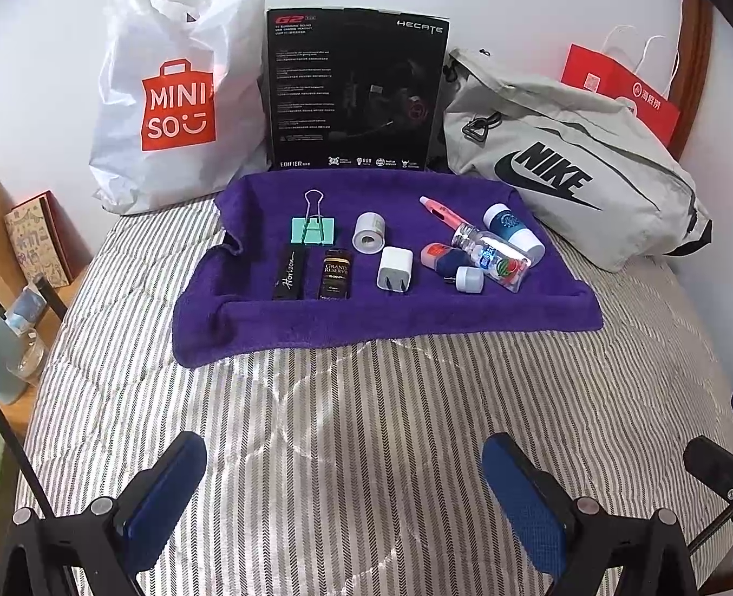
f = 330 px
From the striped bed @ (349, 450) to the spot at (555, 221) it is 36.9 cm.
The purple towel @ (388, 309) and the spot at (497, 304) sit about 8.9 cm from each other.
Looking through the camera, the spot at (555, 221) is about 37.3 cm away.
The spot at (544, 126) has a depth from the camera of 34.5 cm.
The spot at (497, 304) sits 25.1 cm from the camera.
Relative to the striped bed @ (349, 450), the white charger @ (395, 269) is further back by 7.4 cm.
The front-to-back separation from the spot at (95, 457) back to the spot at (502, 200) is 22.3 cm.
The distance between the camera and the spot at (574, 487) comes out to 18.3 cm.
